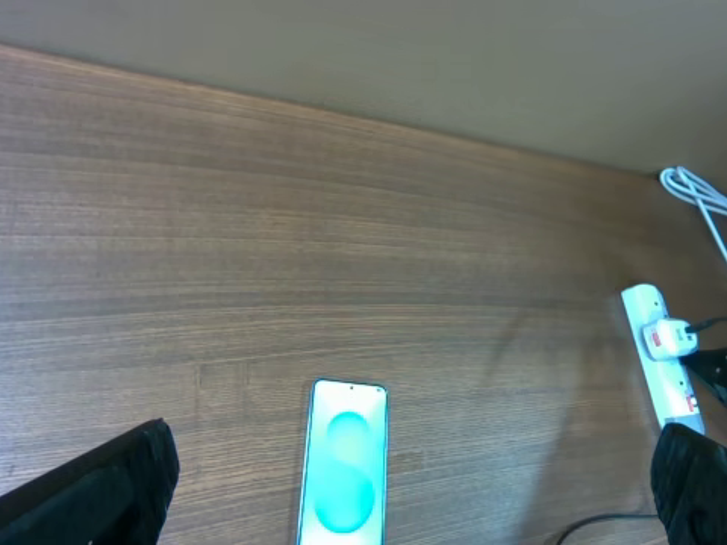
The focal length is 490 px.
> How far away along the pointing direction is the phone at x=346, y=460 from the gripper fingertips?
8.9 inches
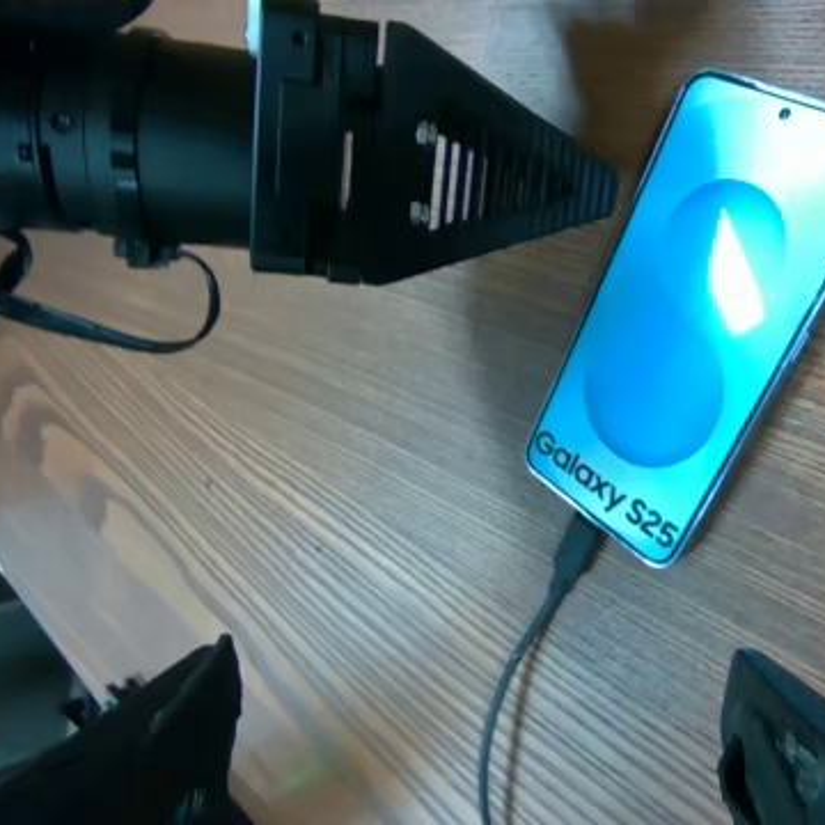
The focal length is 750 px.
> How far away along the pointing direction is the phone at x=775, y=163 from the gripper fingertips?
5.9 inches
